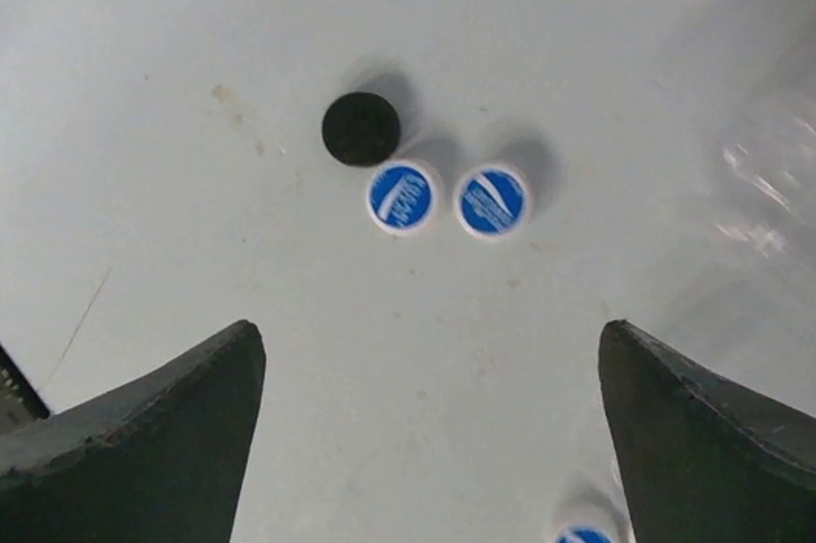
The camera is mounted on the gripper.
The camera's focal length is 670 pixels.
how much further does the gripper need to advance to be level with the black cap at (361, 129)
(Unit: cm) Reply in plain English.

Looks like 12.2 centimeters.

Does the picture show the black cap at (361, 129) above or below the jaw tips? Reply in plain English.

The black cap at (361, 129) appears above the jaw tips in the picture.

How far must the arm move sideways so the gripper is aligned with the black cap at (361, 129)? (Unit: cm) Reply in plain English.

Estimate: 2.6 centimeters to the left.

